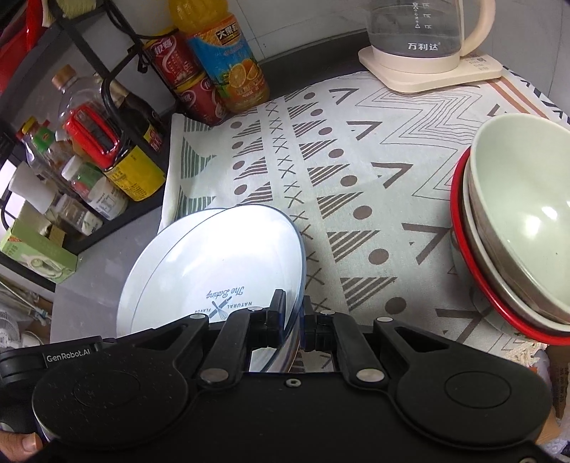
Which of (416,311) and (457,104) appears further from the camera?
(457,104)

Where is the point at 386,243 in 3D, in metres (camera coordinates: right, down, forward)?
(0.082, 0.005, 0.219)

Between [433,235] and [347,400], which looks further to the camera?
[433,235]

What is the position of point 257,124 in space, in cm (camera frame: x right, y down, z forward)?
(-5.1, -16.6, 36.0)

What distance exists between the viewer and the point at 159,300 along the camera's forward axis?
0.661ft

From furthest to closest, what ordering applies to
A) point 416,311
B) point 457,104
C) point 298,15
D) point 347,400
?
point 298,15 → point 457,104 → point 416,311 → point 347,400

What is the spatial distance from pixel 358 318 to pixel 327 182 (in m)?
0.144

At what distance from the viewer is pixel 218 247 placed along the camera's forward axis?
0.209 metres

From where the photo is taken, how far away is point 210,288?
204 millimetres

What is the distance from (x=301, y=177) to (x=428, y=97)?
0.679 ft

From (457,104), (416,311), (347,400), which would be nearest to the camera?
(347,400)

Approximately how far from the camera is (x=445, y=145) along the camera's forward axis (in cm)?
24.0

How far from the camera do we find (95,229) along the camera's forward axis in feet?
1.189

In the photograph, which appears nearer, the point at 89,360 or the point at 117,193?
the point at 89,360

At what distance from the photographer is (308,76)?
0.386 meters

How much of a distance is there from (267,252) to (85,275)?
1.111ft

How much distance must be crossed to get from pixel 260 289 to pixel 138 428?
0.488 ft

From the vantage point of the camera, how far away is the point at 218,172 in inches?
12.91

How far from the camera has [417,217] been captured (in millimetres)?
218

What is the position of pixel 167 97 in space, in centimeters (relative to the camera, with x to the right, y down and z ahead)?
(-21.5, -24.3, 37.5)

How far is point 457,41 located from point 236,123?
0.351m

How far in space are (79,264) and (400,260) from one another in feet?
1.523

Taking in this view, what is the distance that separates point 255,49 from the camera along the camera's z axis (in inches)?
14.83
